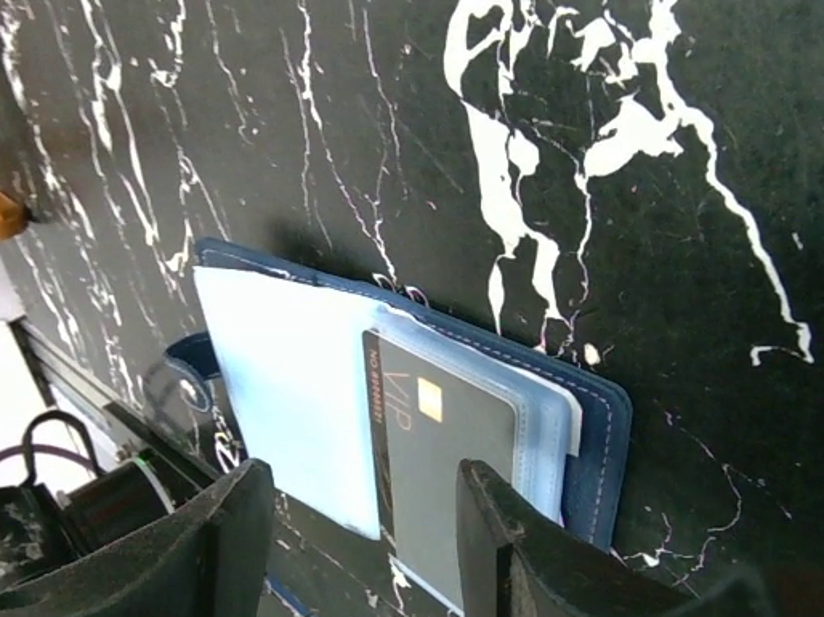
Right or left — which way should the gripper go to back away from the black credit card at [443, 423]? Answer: left
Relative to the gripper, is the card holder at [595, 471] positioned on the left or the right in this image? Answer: right
